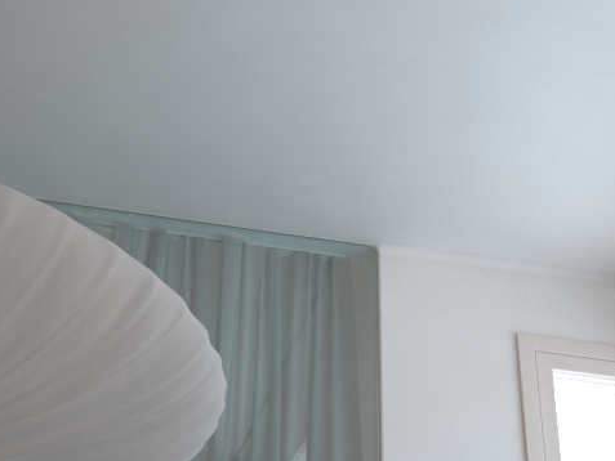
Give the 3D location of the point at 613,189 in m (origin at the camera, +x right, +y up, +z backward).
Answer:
(0.91, 0.12, -3.50)

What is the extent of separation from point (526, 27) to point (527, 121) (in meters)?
0.38

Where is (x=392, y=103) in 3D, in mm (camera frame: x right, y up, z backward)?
(231, 348, -3164)

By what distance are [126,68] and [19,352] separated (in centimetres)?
157

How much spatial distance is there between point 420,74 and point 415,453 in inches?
45.1

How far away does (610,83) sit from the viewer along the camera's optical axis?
308 cm

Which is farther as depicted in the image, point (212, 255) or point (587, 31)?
point (212, 255)

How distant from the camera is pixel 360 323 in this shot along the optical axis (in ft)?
11.9

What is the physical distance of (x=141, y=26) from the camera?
291cm

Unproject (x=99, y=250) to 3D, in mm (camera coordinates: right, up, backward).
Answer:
(-292, -28, -1585)

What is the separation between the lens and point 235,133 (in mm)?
3286

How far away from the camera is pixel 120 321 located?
65.0 inches

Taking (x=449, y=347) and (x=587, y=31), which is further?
(x=449, y=347)

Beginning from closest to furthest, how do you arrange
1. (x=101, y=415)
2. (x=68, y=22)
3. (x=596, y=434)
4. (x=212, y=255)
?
(x=101, y=415) → (x=68, y=22) → (x=212, y=255) → (x=596, y=434)

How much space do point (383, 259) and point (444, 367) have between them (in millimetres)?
412

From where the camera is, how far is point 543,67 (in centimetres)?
303

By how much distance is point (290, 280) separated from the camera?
3.65 m

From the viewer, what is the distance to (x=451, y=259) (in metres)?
3.83

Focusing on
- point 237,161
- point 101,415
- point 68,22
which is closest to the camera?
point 101,415

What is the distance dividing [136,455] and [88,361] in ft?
1.09

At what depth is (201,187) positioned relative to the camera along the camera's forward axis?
11.6 feet

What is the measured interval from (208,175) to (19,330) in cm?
191

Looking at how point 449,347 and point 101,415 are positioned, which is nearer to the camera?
point 101,415
